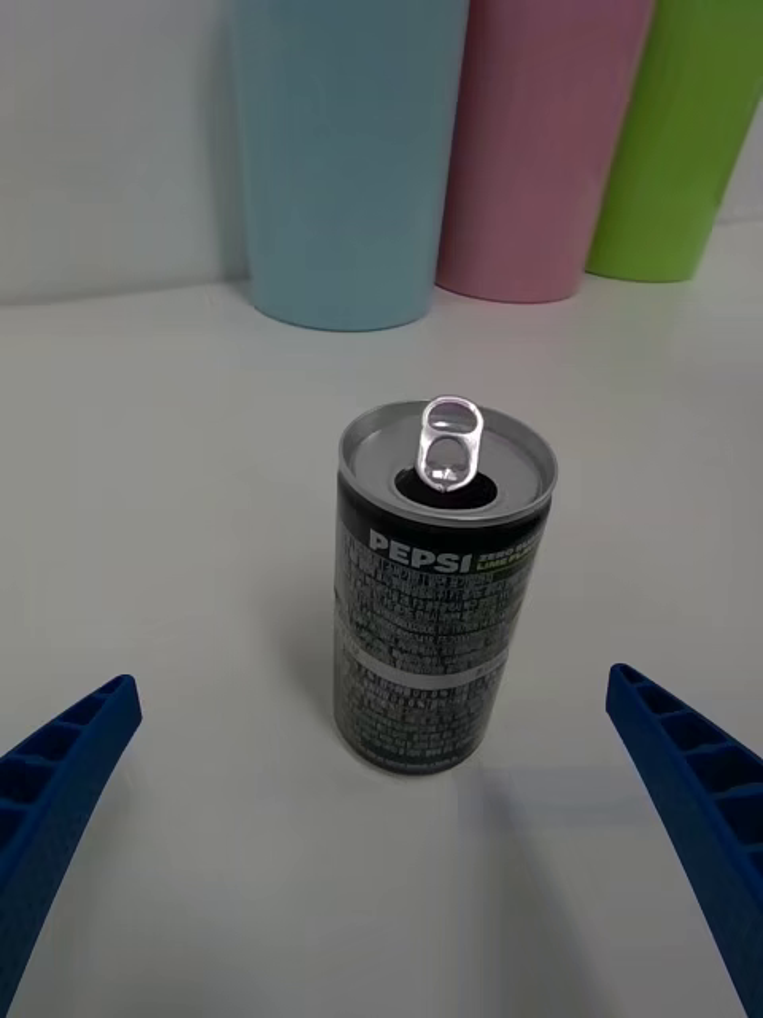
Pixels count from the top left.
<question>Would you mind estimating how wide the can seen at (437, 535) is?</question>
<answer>About 4.9 centimetres.</answer>
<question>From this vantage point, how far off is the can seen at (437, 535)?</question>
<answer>Maybe 13.4 centimetres.</answer>
